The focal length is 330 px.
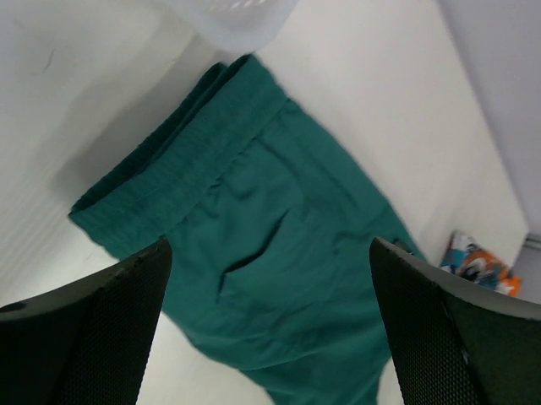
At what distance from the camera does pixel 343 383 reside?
44.8cm

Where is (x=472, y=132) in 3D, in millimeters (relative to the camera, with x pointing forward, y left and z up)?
(581, -358, 117)

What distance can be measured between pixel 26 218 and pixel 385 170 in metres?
0.407

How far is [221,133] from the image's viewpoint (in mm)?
277

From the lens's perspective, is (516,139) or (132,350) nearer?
(132,350)

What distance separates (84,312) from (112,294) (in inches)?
0.56

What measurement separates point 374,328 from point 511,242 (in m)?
0.556

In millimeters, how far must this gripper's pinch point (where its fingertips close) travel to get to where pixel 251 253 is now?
191

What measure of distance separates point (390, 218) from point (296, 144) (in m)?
0.188

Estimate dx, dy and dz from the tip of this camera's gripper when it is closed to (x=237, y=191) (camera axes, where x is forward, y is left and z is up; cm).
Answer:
(15.3, 2.8, 2.5)

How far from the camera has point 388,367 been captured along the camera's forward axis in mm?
557

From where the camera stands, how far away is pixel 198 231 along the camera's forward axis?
29.2 cm

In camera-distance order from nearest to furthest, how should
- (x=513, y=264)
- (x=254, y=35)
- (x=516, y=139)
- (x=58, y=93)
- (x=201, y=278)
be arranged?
1. (x=254, y=35)
2. (x=58, y=93)
3. (x=201, y=278)
4. (x=516, y=139)
5. (x=513, y=264)

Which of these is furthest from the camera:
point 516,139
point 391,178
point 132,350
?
point 516,139

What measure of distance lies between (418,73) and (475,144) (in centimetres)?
22.3

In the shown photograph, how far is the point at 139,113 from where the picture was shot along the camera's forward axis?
0.884 ft

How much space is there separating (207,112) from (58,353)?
0.222 meters

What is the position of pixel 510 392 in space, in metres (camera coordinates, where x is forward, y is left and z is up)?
(0.065, -0.048, -0.039)

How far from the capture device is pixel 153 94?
0.895ft

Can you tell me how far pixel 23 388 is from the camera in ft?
0.213

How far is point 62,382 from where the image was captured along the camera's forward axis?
73mm

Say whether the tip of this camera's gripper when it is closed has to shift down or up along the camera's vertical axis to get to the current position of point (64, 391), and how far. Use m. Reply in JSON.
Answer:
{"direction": "down", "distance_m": 0.027}

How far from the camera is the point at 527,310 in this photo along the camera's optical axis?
0.066 metres

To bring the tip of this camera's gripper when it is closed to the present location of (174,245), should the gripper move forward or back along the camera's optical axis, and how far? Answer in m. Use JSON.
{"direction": "forward", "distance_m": 0.129}

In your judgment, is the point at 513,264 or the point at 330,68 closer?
the point at 330,68

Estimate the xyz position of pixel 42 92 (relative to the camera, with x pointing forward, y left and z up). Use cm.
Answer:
(23.0, 16.0, 7.4)

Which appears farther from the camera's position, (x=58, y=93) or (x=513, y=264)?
(x=513, y=264)
